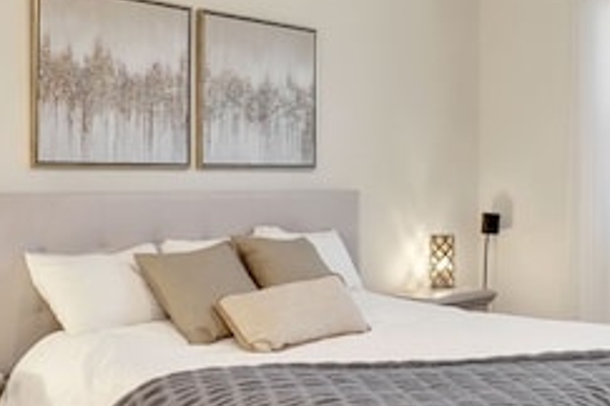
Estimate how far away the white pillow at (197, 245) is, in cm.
359.4
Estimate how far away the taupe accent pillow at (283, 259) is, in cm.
360.5
